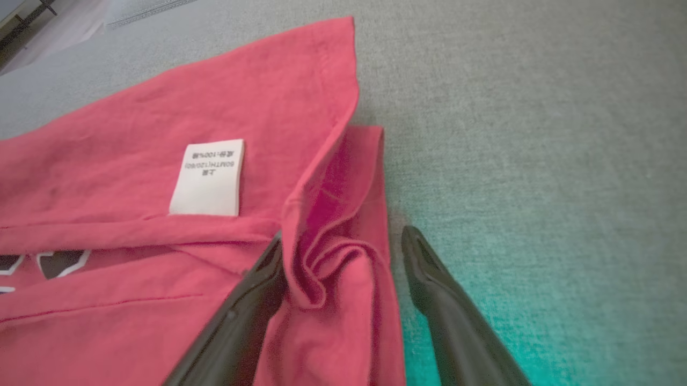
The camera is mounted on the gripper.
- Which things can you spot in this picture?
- There is a reddish-pink garment with a white label, a grey fabric-like surface, and two dark gripper fingers.
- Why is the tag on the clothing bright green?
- It isn't green; it's white.
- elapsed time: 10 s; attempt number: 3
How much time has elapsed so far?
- The elapsed time is 10 seconds.
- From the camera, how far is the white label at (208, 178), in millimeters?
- approximately 111 mm
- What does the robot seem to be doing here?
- Folding or handling a garment
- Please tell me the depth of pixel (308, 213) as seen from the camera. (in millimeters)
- approximately 100 mm
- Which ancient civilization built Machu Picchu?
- Machu Picchu was built by the Inca civilization, in the 15th century.
